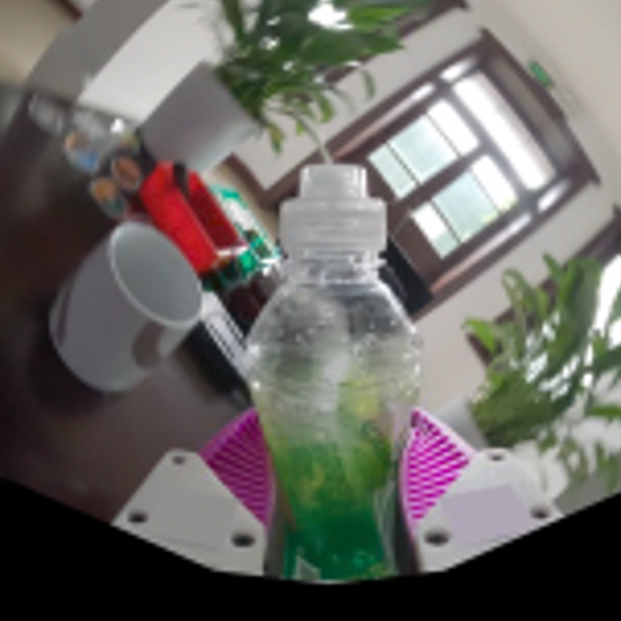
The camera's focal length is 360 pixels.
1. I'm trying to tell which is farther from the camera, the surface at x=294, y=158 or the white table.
not in frame
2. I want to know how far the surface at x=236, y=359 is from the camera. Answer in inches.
~14.5 inches
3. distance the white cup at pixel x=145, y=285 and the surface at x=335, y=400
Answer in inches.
~8.6 inches
